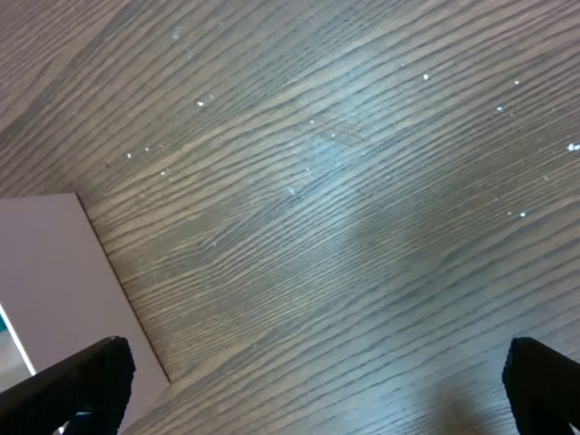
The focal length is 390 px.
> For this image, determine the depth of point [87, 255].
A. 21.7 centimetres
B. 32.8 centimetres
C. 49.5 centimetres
B.
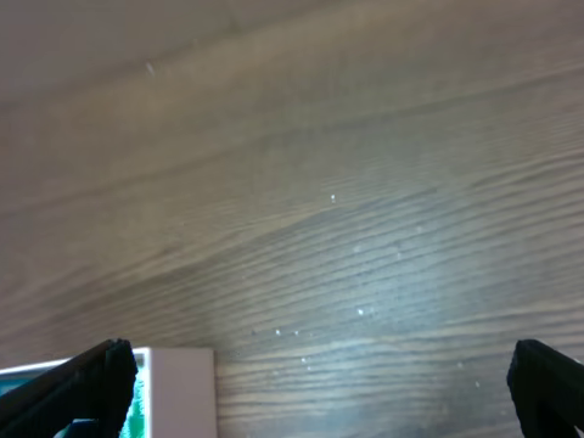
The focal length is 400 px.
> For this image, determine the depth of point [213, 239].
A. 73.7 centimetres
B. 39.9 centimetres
B.
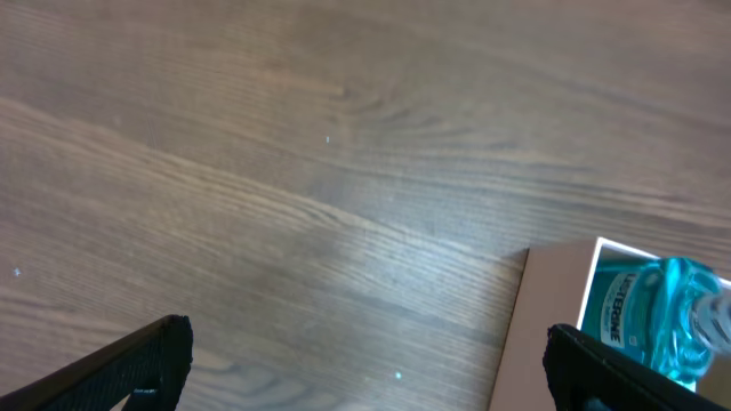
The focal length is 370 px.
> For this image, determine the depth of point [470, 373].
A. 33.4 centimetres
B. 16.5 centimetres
A.
